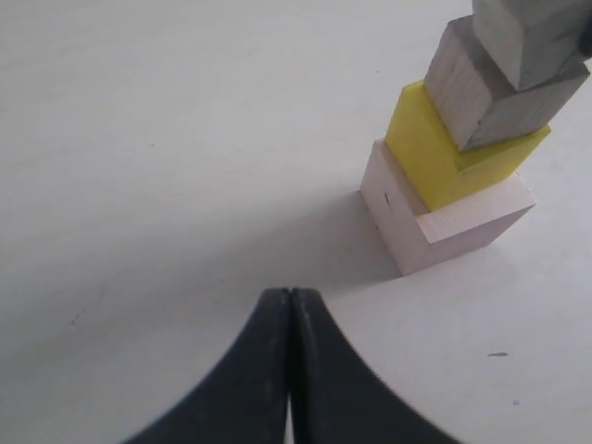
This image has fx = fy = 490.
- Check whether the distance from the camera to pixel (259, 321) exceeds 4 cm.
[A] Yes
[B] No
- A
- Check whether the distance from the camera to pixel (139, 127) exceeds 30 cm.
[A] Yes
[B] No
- A
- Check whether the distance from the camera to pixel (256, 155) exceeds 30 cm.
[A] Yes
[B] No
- A
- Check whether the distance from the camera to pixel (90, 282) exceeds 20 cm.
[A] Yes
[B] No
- A
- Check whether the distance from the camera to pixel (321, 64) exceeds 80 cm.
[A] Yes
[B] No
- B
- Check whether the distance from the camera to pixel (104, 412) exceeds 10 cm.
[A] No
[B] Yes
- B
